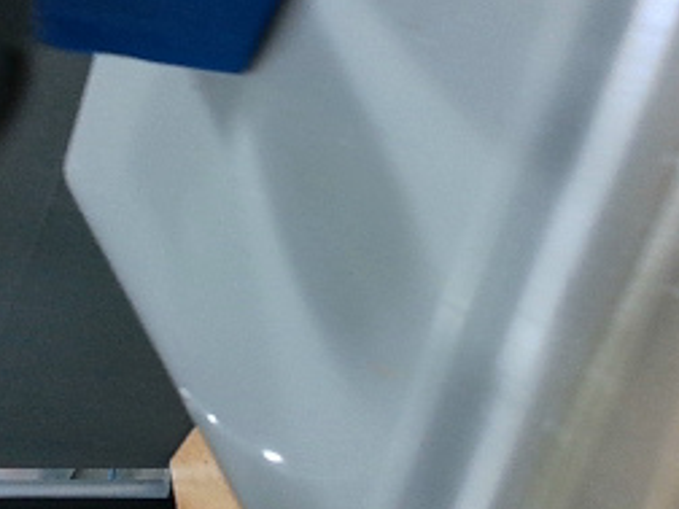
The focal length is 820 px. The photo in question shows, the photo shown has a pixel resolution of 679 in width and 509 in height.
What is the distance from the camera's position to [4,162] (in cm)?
47.0

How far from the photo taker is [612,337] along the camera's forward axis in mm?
84

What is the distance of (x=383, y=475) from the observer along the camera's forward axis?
9.9 centimetres

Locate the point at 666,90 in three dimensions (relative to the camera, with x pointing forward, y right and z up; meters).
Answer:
(0.078, 0.031, 0.016)

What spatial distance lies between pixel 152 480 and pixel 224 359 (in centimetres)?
63.4

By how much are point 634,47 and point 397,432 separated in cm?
5.0

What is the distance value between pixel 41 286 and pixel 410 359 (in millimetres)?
489

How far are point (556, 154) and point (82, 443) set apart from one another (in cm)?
65.4

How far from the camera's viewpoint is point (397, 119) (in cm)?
10.6

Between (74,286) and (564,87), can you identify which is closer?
(564,87)

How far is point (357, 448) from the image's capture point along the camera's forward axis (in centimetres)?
10.4

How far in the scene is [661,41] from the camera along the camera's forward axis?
0.255 ft

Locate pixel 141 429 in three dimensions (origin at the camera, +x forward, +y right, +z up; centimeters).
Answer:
(68.9, -16.4, -14.5)

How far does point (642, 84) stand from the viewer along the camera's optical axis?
0.079 metres

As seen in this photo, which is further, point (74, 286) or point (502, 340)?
point (74, 286)

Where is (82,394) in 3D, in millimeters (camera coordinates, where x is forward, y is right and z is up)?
(633, -196, -106)

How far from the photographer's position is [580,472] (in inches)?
3.48

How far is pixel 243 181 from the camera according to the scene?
0.462ft

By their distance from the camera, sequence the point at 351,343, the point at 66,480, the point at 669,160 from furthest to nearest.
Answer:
the point at 66,480, the point at 351,343, the point at 669,160

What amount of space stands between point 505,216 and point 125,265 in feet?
0.391

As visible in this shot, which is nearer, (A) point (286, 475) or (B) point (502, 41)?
(B) point (502, 41)

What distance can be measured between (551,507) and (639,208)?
0.033m

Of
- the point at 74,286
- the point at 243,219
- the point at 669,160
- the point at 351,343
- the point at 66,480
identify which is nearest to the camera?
the point at 669,160
